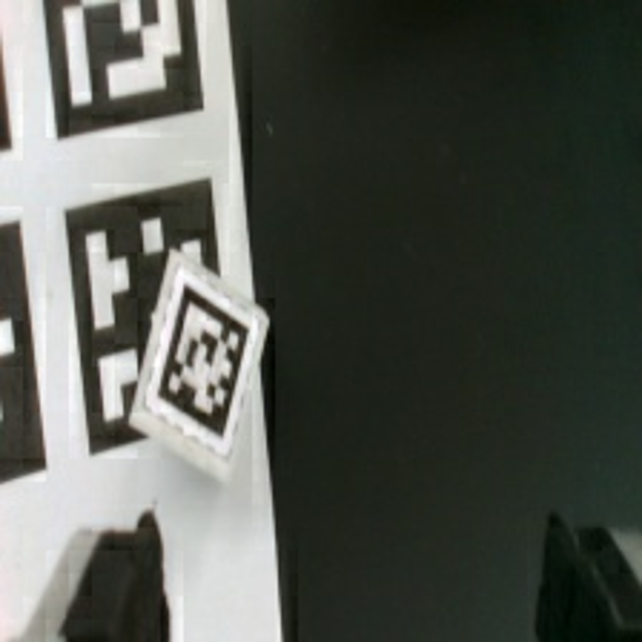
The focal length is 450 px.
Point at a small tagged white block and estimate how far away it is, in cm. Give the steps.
Pixel: (204, 351)
Edges: (147, 351), (250, 377)
Size in pixels = sqrt((250 - 147)^2 + (377 - 351)^2) = 106 px
Physical size ≈ 2.9 cm
Depth = focal length * physical size / size in pixels = 450 * 2.9 / 106 = 12.3 cm
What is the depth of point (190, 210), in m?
0.159
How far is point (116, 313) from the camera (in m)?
0.155
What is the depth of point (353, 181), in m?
0.169
